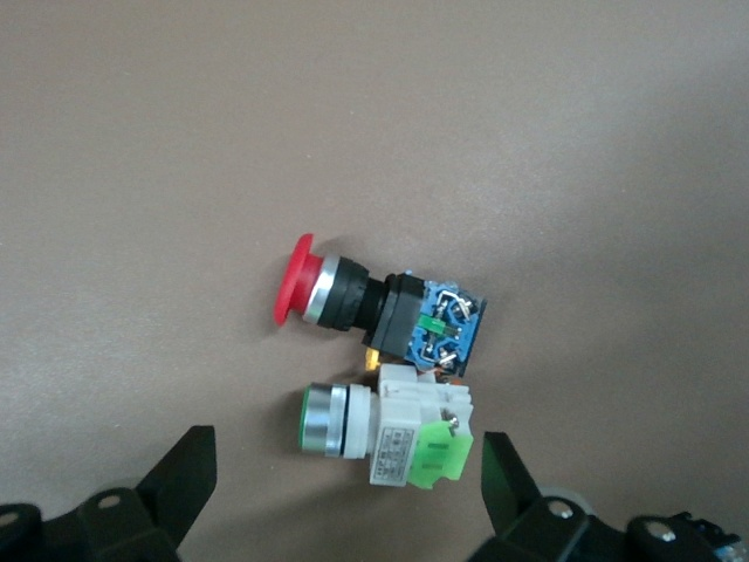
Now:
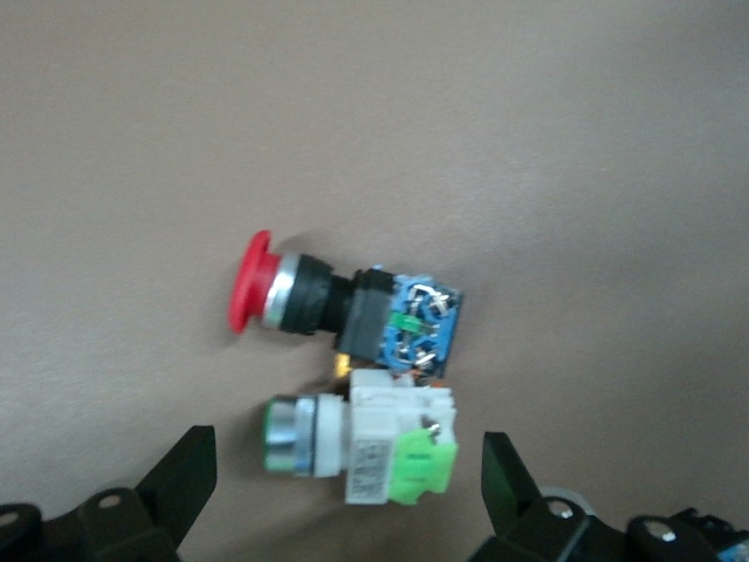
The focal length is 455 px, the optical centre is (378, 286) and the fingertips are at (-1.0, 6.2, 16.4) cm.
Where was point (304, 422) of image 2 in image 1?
[337, 408]
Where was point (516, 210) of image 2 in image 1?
[539, 225]
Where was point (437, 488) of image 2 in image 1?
[451, 475]
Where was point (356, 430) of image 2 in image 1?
[383, 418]
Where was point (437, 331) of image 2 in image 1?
[459, 334]
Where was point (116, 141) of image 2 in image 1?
[175, 144]
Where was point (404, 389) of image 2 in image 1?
[427, 384]
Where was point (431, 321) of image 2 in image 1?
[455, 324]
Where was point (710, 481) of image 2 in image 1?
[707, 487]
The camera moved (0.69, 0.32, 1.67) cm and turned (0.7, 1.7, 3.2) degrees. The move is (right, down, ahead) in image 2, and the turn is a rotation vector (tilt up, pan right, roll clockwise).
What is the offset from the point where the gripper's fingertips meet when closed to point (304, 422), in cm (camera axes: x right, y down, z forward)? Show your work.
Match in image 1: (337, 408)
Lens distortion: small
Corrected for the turn = (337, 408) rotated by (-0.7, -1.7, -3.2) degrees = (330, 417)
Parallax in x = 330 - 304 = 26 px
Pixels from centre = 330 - 378 = -48 px
Depth = (focal length * move right - pixels from centre * move ahead) / parallax = (455 * 0.69 - (-48) * 1.67) / 26 = (313.95 - (-80.16)) / 26 = 394.11 / 26 = 15.2 cm
Right of the camera = (x - centre x) * depth / focal length = (304 - 378) * 15.2 / 455 = -2.5 cm
Down from the camera = (y - centre y) * depth / focal length = (422 - 286) * 15.2 / 455 = 4.5 cm
Offset = (right, down, depth) - fingertips = (-2.5, 4.5, 15.2) - (-1.0, 6.2, 16.4) = (-1.5, -1.7, -1.2) cm
If I closed now, would that point be between the fingertips? maybe
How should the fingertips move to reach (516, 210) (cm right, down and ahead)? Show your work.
Match in image 1: (539, 225)
Lens distortion: small
Corrected for the turn = (539, 225) rotated by (-0.7, -1.7, -3.2) degrees = (520, 223)
Parallax in y = 223 - 210 = 13 px
Pixels from centre = 223 - 286 = -63 px
Depth = (focal length * move down - pixels from centre * move ahead) / parallax = (455 * 0.32 - (-63) * 1.67) / 13 = (145.6 - (-105.21)) / 13 = 250.81 / 13 = 19.3 cm
Right of the camera = (x - centre x) * depth / focal length = (516 - 378) * 19.3 / 455 = 5.9 cm
Down from the camera = (y - centre y) * depth / focal length = (210 - 286) * 19.3 / 455 = -3.2 cm
Offset = (right, down, depth) - fingertips = (5.9, -3.2, 19.3) - (-1.0, 6.2, 16.4) = (6.9, -9.4, 2.9) cm
If I closed now, would that point be between the fingertips? no
